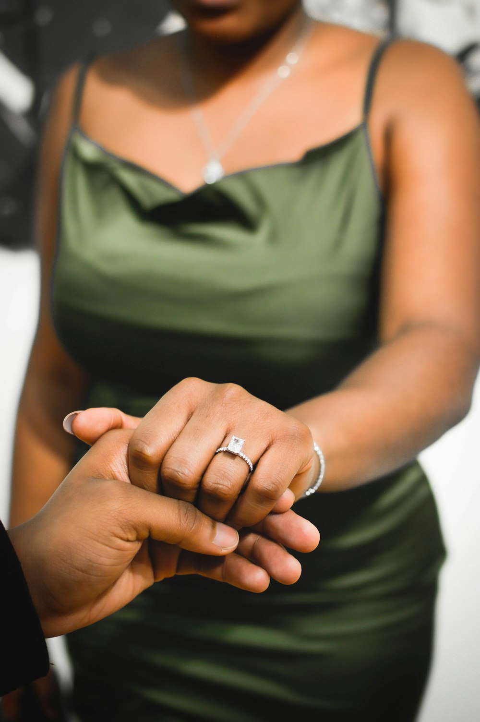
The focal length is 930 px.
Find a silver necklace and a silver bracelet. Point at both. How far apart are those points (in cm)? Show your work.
Silver necklace: pixel (246, 114), depth: about 75.9 cm
Silver bracelet: pixel (319, 473), depth: about 58.9 cm
Offset across the image: about 27.5 cm
Depth offset = 75.9 - 58.9 = 17.0 cm
Straight-line distance = sqrt(offset across the image^2 + depth offset^2) = sqrt(27.5^2 + 17.0^2) = 32.3 cm
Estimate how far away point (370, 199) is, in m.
0.70
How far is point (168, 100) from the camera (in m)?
0.79
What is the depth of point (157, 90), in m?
0.79
